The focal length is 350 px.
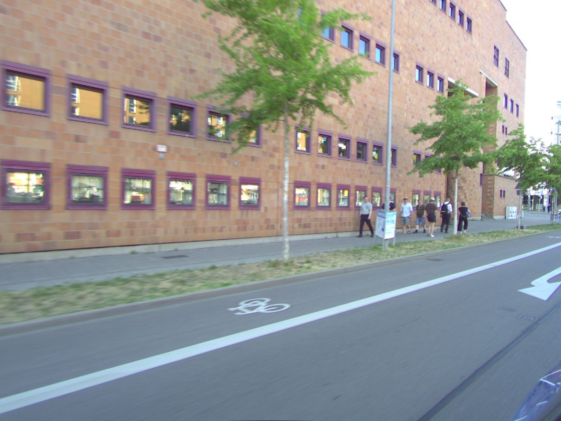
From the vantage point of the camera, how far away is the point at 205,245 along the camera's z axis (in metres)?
10.3

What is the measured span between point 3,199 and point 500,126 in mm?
41069

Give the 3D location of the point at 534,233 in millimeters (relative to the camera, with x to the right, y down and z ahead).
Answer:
(14047, 1201, 19674)

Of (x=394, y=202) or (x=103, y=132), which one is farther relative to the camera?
(x=394, y=202)

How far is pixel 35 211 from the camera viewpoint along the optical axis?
7.54m

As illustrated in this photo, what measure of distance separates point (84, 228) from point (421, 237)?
12608 mm

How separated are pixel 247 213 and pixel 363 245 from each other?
4042 mm

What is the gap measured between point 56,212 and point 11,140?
5.53 feet

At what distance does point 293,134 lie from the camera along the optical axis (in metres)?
12.5

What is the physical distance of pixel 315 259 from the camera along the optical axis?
9.15 m

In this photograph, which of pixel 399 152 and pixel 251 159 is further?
pixel 399 152

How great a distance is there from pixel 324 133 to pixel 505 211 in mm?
33369

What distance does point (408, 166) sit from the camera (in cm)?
1767

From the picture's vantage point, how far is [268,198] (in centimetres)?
1185

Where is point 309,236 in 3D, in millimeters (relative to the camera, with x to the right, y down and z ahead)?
(1101, 949, 13246)

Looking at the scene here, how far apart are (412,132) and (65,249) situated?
1606 cm

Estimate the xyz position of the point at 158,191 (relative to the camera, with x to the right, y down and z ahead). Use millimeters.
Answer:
(-3299, -505, 9330)

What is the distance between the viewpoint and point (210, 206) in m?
10.4

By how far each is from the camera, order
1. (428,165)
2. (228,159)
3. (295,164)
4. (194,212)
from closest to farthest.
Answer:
1. (194,212)
2. (228,159)
3. (295,164)
4. (428,165)

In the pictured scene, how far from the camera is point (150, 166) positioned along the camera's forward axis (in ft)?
30.1

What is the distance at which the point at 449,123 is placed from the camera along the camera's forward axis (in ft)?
44.9

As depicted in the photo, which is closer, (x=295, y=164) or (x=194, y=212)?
(x=194, y=212)

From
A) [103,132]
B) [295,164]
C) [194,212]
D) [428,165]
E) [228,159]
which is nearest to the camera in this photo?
[103,132]
